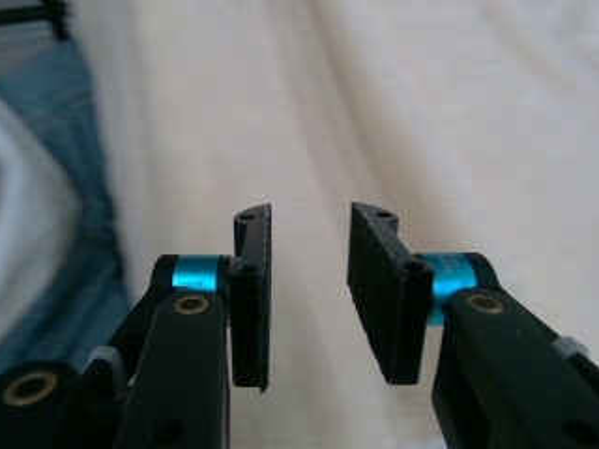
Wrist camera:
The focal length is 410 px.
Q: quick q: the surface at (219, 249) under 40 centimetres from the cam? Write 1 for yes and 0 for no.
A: 1
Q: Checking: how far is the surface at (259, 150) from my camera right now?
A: 21.6 centimetres
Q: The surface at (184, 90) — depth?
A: 23.4 centimetres
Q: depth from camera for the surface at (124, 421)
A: 4.7 centimetres
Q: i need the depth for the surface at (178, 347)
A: 5.9 centimetres
